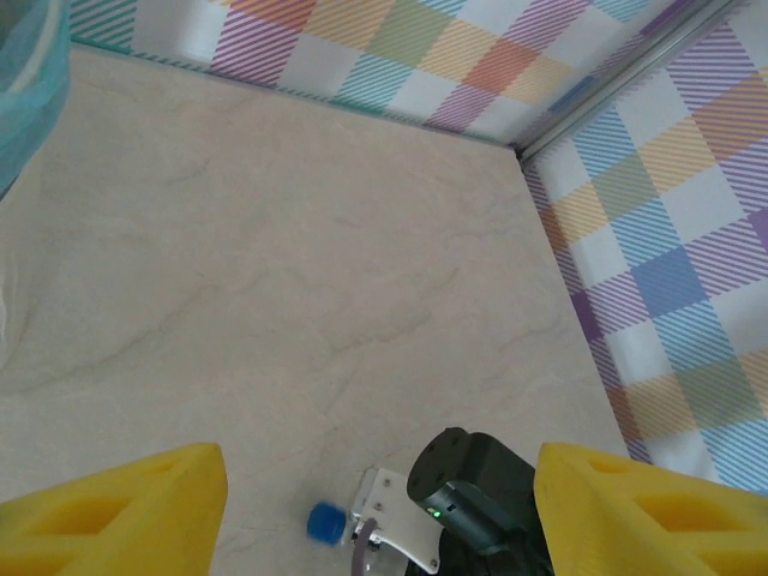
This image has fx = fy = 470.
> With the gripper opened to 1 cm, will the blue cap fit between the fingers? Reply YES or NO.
NO
